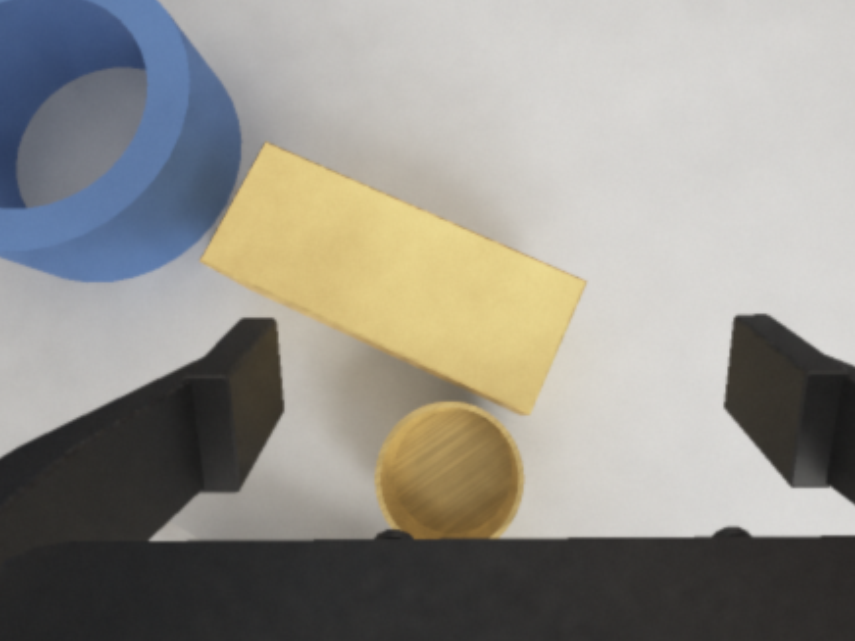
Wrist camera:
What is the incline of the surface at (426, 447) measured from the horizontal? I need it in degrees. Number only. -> 0
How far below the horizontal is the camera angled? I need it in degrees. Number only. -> 81
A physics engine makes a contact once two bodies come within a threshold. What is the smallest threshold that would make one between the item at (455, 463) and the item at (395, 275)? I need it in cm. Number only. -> 0.4
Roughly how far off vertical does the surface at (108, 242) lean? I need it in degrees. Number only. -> 0
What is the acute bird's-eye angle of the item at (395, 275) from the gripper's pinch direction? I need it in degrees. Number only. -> 25
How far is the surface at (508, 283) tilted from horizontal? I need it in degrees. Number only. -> 0
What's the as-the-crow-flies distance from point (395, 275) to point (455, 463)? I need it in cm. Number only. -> 7.3
